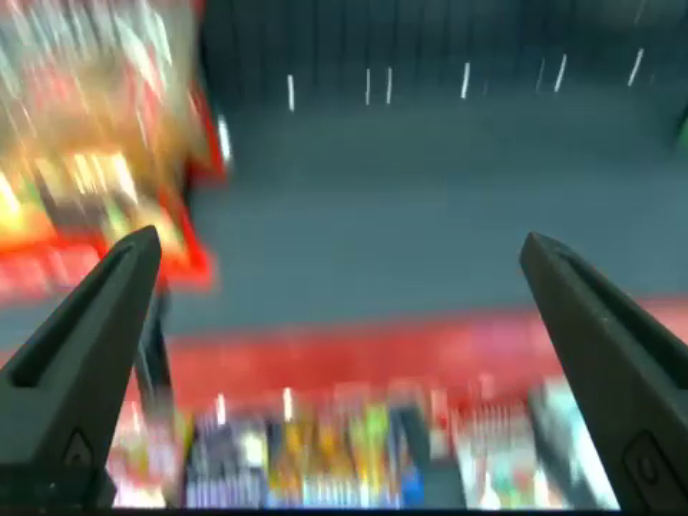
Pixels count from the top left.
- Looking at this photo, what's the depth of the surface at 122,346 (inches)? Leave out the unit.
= 3.9
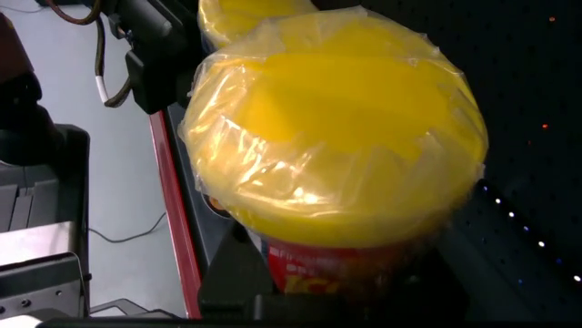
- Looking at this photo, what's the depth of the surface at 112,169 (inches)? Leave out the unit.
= 55.3
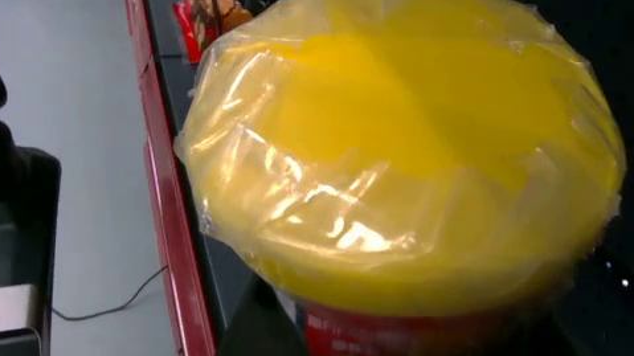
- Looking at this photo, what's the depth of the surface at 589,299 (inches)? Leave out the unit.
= 13.7
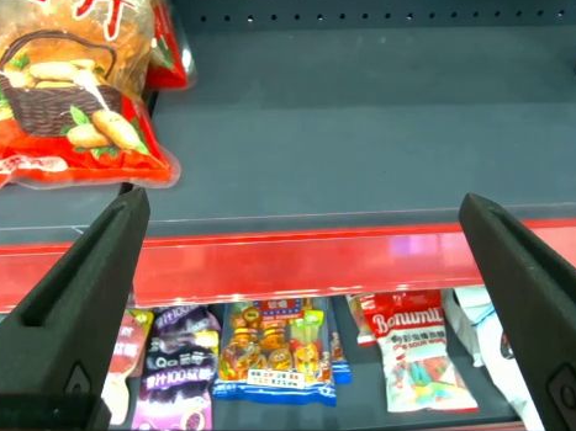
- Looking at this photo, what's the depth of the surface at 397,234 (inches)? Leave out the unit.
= 8.9
